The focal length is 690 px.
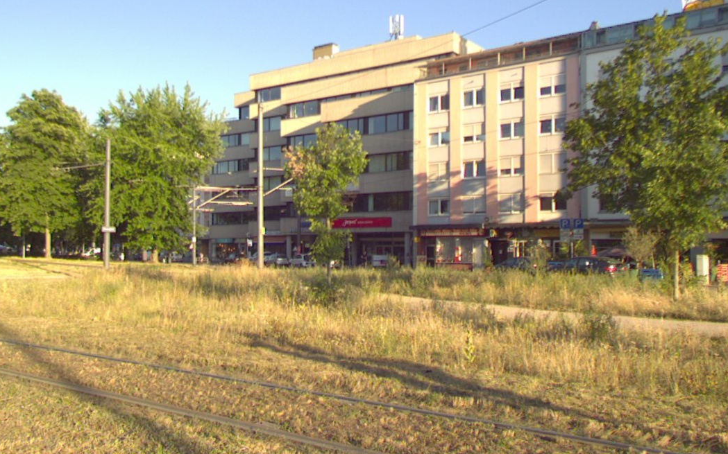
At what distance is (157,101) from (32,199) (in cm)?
1662

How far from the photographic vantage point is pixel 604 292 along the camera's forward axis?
2021 centimetres

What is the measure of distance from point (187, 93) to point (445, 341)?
5507 centimetres

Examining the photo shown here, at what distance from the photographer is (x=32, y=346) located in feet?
35.0

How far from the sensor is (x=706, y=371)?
9441 mm

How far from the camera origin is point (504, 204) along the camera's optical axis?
5763 centimetres

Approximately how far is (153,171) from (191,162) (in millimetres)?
4852

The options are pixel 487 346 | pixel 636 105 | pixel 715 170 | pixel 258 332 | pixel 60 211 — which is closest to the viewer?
pixel 487 346

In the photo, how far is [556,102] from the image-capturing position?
182ft

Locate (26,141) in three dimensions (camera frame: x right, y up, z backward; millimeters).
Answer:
(-30966, 7663, -60428)

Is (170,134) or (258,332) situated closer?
(258,332)

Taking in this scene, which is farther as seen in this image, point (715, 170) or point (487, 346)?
point (715, 170)

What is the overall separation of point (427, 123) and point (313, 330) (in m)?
49.9

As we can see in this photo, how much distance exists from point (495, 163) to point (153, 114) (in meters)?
29.0

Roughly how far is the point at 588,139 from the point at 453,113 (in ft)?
64.5

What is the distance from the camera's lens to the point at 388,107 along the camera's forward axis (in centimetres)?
7058

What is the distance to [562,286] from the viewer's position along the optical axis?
22.0 metres

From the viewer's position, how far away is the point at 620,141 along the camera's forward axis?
44618 millimetres

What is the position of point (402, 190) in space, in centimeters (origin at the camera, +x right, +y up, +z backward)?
(361, 350, -6945)

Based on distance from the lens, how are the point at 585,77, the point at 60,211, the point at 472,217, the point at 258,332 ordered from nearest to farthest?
the point at 258,332
the point at 585,77
the point at 472,217
the point at 60,211

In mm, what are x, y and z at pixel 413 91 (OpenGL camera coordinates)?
(4252, 11719, -62524)

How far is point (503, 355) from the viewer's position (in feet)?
33.7
